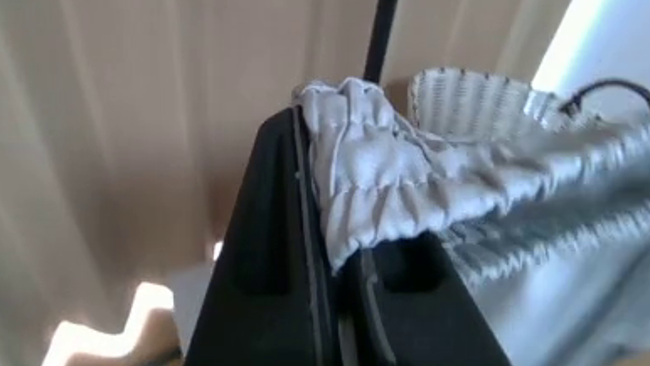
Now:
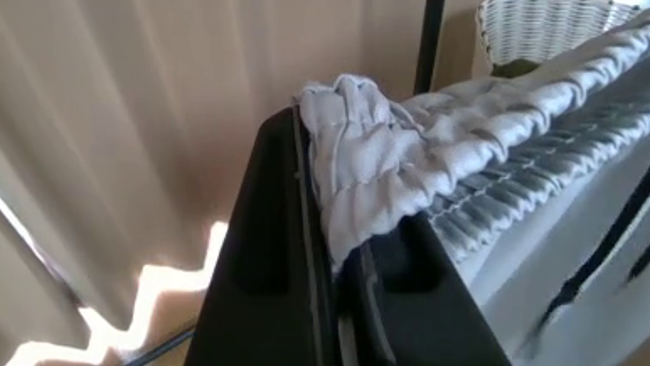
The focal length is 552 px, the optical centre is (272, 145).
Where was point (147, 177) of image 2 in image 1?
[67, 228]
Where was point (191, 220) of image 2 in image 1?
[113, 279]
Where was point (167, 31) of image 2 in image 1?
[103, 80]
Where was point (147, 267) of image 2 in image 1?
[63, 323]
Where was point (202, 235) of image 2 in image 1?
[126, 296]
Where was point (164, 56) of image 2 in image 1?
[97, 105]
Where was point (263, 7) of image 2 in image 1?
[204, 64]
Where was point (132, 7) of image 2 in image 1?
[68, 53]
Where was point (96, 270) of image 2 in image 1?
out of view
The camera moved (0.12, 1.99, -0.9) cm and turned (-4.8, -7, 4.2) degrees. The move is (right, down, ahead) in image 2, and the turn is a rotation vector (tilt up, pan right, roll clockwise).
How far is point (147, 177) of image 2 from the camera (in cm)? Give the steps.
Same point in image 1: (67, 228)
Lens distortion: small
Corrected for the turn = (67, 228) rotated by (4.8, 7, -4.2) degrees = (147, 191)
Shift in y = 191 − 177 = 14 px
Pixels from centre = 191 − 145 = 46 px
Depth = (focal length × move down − pixels from centre × move ahead) / shift = (552 × 1.99 − 46 × (-0.9)) / 14 = (1098.48 − (-41.4)) / 14 = 1139.88 / 14 = 81.4 cm
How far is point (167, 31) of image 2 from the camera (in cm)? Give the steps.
Same point in image 1: (103, 80)
Lens distortion: small
Corrected for the turn = (103, 80) rotated by (4.8, 7, -4.2) degrees = (167, 45)
Shift in y = 45 − 31 = 14 px
Pixels from centre = 45 − 145 = -100 px
Depth = (focal length × move down − pixels from centre × move ahead) / shift = (552 × 1.99 − (-100) × (-0.9)) / 14 = (1098.48 − 90) / 14 = 1008.48 / 14 = 72.0 cm
